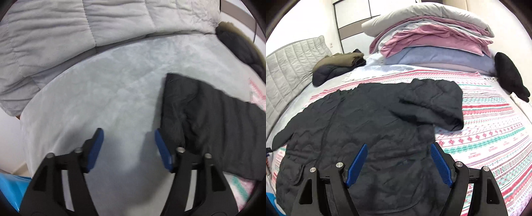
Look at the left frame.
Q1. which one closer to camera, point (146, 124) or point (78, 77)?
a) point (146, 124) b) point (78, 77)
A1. a

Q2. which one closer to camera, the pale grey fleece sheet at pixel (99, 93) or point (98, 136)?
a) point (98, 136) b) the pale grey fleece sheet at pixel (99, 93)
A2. a

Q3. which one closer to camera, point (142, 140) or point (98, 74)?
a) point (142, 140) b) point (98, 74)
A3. a

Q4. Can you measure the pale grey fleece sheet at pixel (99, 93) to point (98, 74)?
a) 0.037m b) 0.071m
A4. a

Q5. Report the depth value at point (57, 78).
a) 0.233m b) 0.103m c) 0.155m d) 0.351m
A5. c

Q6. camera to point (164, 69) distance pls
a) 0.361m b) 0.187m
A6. b

